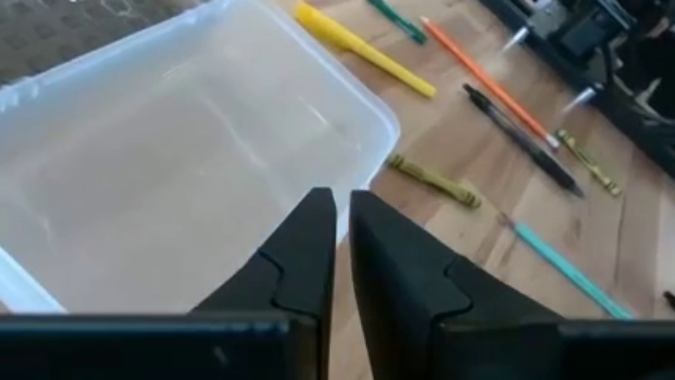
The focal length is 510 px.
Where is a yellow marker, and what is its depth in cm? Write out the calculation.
Pixel: (321, 24)
Edges: (295, 9), (432, 95)
Size in pixels = √((432 − 295)² + (95 − 9)²) = 162 px
Physical size ≈ 13.7 cm
Distance = focal length × physical size ÷ size in pixels = 510 × 13.7 ÷ 162 = 43.1 cm
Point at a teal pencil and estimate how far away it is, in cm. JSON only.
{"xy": [523, 231], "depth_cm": 37.2}
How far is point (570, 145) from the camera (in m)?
0.506
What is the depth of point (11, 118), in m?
0.206
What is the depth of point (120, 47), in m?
0.249
